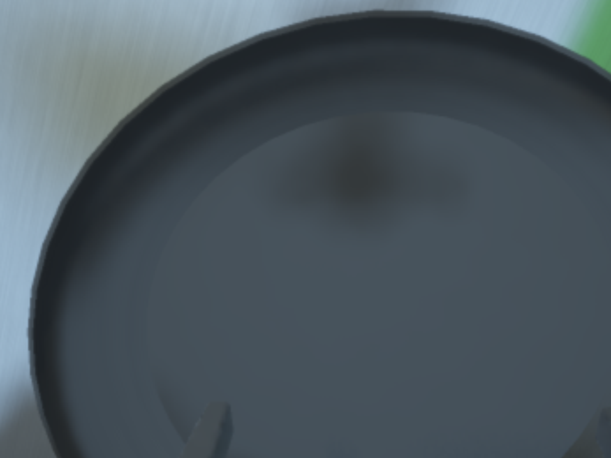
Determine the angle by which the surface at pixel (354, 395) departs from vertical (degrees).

90

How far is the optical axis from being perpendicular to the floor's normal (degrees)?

72

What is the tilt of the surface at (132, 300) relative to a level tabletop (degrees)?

28

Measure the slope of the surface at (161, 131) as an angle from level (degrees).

44

